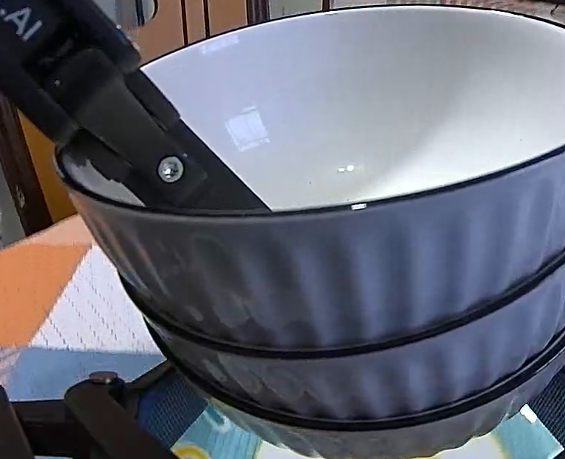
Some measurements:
Tell me the depth offset from pixel [20, 210] to pixel [276, 10]. (in centimeters) Just the number. 125
What's the distance to pixel [301, 1] from the camera position, in centimeters? Just the number. 175
the camera and pixel [375, 235] less than 4.7 cm apart? No.
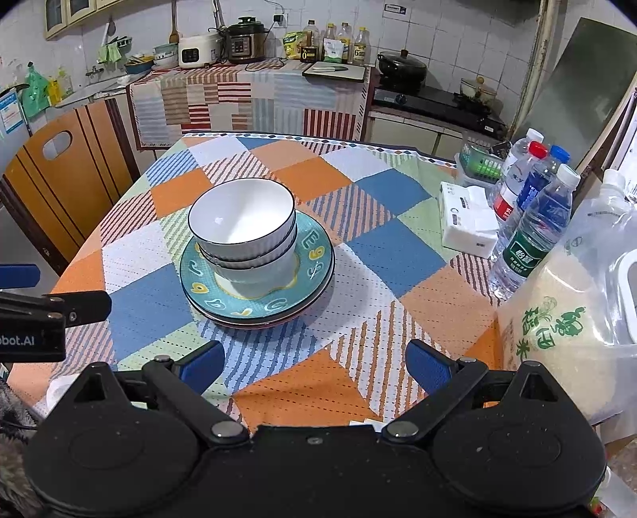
Tell me the depth offset from pixel [284, 367] to pixel [288, 177]. (in centimeters) Just the number. 24
What's the distance to pixel [501, 83] from the camera position, in centimeters? Just the number. 119
the camera and pixel [370, 44] less than 200 cm apart? Yes.
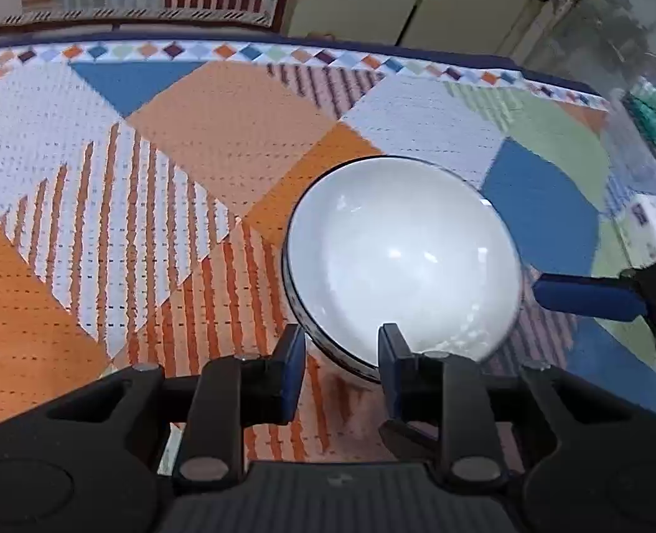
Tell me the depth offset from pixel [366, 174] to pixel [466, 171]. (in centimeters) Just the number. 14
What's the distance to pixel [400, 22] from the camera position, in centimeters? Just the number. 114
the camera and pixel [78, 0] less than 130 cm apart? Yes.
